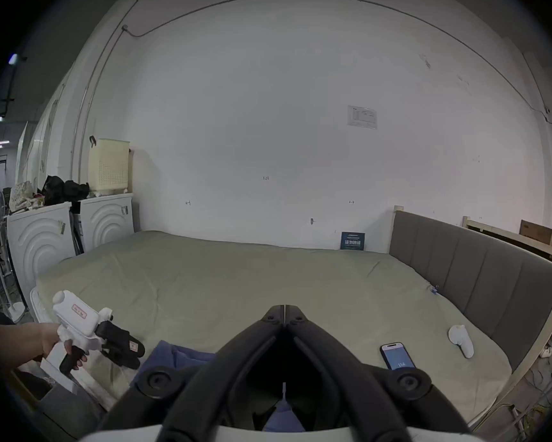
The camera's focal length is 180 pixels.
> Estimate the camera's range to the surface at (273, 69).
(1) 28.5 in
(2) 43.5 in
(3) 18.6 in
2
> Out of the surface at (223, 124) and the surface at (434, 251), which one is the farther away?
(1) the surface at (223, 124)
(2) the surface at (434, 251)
1
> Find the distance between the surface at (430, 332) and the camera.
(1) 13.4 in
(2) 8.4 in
1
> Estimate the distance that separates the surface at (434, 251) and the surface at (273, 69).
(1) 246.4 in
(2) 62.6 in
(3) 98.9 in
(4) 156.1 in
2
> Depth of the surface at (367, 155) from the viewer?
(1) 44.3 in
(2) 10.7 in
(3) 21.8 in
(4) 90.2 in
1
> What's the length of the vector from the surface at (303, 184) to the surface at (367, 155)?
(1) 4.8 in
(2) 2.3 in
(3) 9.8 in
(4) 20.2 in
4
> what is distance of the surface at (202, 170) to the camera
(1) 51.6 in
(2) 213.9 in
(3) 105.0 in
1
